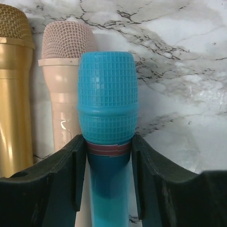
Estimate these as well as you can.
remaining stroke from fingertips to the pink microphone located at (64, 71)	36 mm
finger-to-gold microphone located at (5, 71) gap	111 mm
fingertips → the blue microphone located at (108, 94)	45 mm
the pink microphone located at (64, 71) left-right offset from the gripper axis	left 34 mm
